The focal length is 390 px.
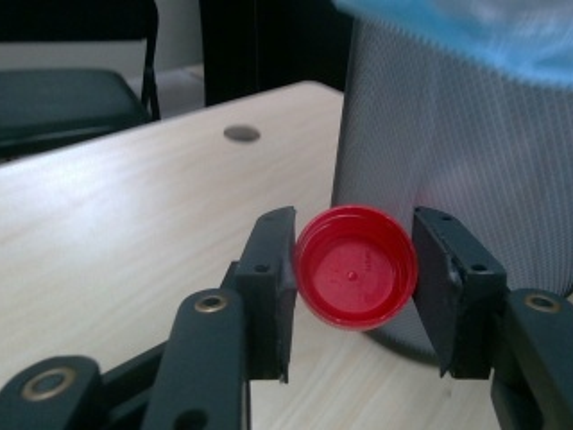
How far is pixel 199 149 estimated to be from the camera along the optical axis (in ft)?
1.573

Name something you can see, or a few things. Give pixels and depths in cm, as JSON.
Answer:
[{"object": "red bottle cap", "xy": [353, 266], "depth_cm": 9.8}]

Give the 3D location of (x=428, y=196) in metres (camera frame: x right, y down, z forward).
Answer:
(0.079, -0.010, 0.208)

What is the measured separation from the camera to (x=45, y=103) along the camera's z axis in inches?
39.08

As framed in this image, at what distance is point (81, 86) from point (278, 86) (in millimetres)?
882

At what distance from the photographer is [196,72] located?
188.3 centimetres

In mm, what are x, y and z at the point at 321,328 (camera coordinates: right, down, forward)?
(27, 87, 295)

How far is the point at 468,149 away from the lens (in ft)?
0.598

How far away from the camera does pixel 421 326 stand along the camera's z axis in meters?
0.256

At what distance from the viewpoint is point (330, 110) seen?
2.039 feet

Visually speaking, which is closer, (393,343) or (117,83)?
(393,343)

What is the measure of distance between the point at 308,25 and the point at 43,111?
1.006m

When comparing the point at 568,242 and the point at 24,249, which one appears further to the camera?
the point at 24,249

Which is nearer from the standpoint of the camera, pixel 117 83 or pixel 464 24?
pixel 464 24

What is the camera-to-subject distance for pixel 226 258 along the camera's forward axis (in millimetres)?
343

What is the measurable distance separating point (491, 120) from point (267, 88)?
1.672 meters

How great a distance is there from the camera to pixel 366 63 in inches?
7.98

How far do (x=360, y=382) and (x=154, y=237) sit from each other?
0.696 feet
